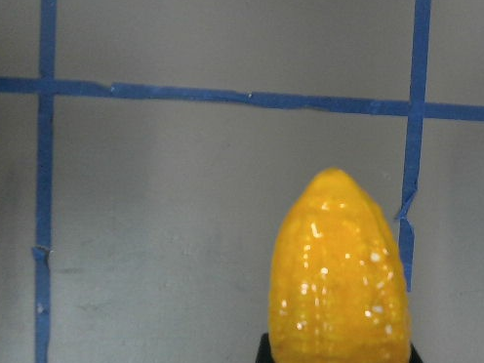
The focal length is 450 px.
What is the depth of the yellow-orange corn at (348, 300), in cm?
12.8
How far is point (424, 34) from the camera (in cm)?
33.2
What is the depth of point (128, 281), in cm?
34.3
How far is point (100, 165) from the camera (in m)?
0.34
